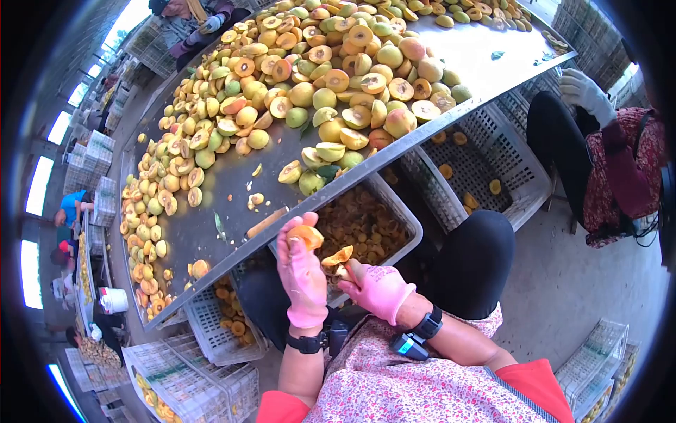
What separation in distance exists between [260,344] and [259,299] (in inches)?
10.73

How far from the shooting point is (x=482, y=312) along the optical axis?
0.321 meters

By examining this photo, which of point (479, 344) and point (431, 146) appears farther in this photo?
point (431, 146)

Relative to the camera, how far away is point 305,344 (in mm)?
312

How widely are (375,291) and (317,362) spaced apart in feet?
0.568

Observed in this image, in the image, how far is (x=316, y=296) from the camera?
1.056ft

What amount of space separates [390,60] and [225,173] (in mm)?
521

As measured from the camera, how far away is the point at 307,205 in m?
0.399

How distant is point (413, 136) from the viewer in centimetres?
37.7

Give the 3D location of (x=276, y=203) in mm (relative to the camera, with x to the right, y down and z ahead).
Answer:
(-157, -32, 472)

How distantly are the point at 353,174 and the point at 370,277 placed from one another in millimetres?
182

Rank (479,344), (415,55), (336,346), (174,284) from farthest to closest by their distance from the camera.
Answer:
(174,284) > (415,55) > (336,346) > (479,344)

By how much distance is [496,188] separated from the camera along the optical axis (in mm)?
688

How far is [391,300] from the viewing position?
322 mm

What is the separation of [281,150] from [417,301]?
1.453 feet

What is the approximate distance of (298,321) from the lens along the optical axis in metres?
0.306

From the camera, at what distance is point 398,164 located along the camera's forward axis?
797mm

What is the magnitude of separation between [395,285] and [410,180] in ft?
1.805

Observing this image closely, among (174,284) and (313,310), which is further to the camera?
(174,284)

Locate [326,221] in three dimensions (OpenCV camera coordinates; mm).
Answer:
(-72, 15, 808)

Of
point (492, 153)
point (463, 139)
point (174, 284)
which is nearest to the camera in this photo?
point (174, 284)

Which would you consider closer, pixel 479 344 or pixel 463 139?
pixel 479 344

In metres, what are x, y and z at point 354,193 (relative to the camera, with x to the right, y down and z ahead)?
(0.032, -0.087, 0.786)
